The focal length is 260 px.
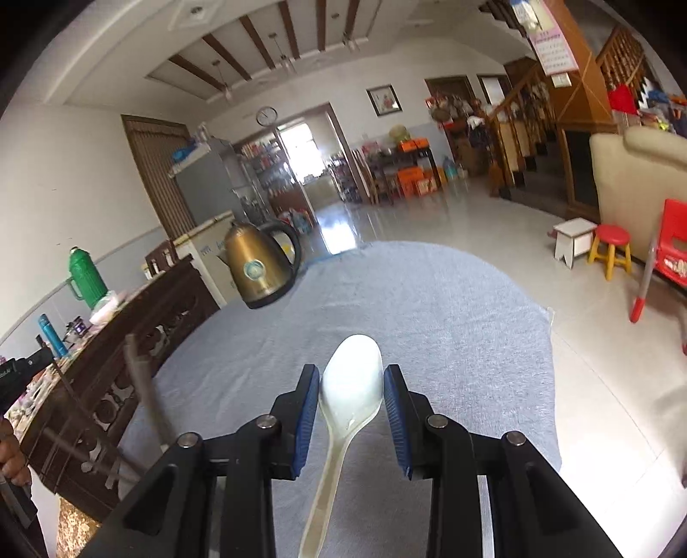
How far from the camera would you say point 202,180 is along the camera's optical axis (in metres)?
2.41

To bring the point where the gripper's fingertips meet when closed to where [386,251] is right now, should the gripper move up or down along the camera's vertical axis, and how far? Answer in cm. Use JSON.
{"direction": "up", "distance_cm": 17.3}

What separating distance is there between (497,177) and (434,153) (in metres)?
1.95

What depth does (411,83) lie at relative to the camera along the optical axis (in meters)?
3.33

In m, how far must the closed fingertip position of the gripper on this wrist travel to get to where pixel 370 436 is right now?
0.18

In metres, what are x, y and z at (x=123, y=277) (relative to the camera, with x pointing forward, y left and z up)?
(1.447, 1.687, 0.188)

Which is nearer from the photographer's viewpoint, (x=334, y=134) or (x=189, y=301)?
(x=189, y=301)

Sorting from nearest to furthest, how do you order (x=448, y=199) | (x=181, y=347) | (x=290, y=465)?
1. (x=290, y=465)
2. (x=181, y=347)
3. (x=448, y=199)

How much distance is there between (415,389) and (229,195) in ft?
9.66

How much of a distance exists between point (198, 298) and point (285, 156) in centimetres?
389.4

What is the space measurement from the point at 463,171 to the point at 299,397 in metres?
4.90

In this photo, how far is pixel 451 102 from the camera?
3514 millimetres

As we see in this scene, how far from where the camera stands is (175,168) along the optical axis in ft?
7.45

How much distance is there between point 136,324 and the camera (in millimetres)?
587

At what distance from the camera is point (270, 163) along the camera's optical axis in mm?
3935

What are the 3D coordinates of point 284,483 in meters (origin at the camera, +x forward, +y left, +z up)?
(0.239, 0.071, -0.203)

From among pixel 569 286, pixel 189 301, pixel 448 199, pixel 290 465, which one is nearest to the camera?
pixel 290 465

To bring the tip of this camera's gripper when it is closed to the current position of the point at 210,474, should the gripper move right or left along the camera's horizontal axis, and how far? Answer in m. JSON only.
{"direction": "left", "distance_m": 0.044}

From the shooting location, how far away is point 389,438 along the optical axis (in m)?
0.26

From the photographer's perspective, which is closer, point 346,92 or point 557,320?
point 557,320

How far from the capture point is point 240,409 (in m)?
0.37

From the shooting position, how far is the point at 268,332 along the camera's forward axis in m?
0.55

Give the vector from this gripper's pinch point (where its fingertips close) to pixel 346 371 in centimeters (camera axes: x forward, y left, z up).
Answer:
(-0.3, 0.2, 0.3)

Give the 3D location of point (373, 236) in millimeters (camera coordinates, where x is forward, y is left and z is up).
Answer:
(2748, -275, 700)

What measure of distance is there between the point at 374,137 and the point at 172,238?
11.524 ft

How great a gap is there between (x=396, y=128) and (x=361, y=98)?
0.81 meters

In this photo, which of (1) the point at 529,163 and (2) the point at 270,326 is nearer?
(2) the point at 270,326
